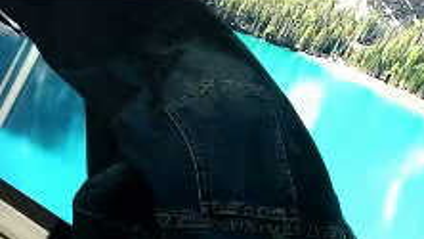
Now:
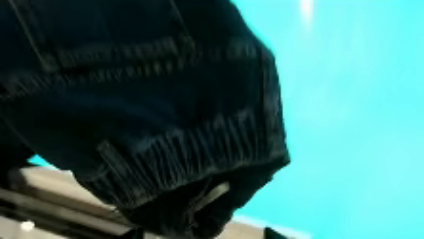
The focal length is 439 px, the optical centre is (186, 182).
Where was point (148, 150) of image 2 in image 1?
out of view
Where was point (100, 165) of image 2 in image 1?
out of view
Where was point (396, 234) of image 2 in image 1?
out of view
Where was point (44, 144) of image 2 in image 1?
out of view
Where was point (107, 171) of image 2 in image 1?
out of view
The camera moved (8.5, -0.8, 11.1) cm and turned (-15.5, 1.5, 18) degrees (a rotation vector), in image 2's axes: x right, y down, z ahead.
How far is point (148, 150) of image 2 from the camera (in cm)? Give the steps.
Same point in image 1: out of view, so can't triangulate
Depth: about 31.3 cm
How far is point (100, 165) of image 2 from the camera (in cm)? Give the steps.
Same point in image 1: out of view, so can't triangulate
Depth: about 30.4 cm
